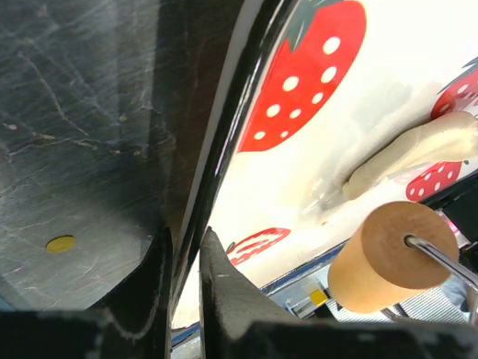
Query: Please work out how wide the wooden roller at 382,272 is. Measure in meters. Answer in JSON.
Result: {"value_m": 0.041}
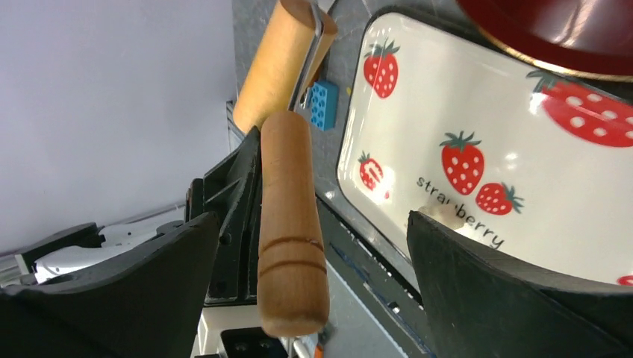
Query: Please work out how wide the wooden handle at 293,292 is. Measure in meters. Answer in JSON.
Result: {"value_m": 0.026}
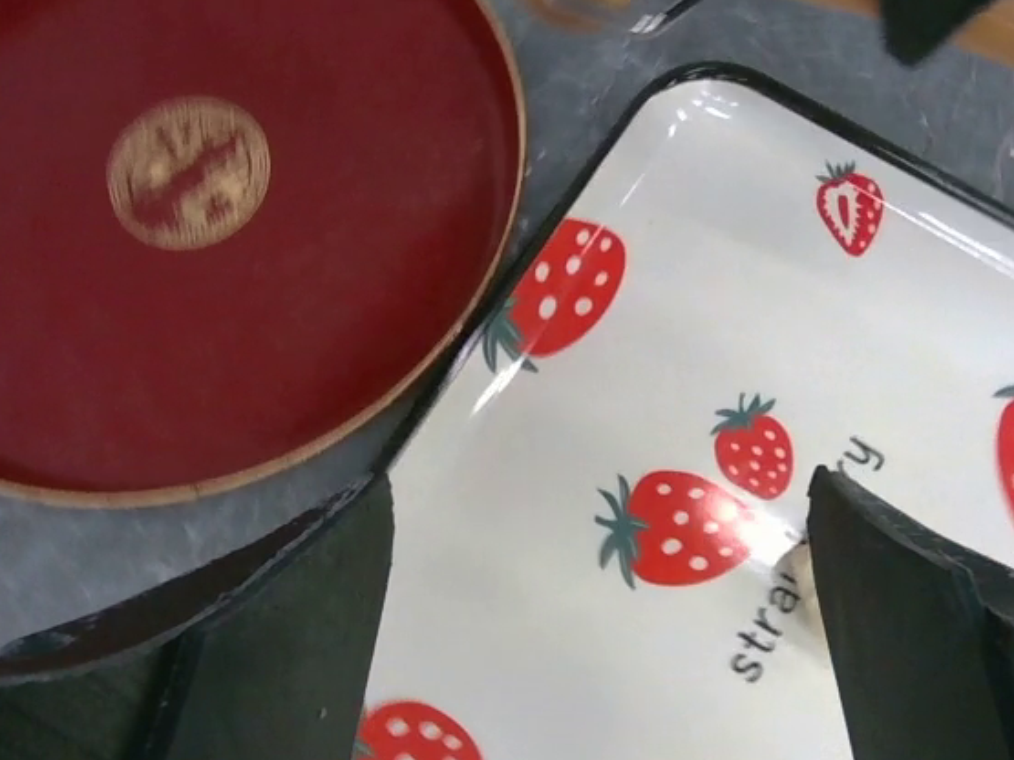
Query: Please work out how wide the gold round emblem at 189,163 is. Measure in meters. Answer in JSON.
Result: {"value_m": 0.071}
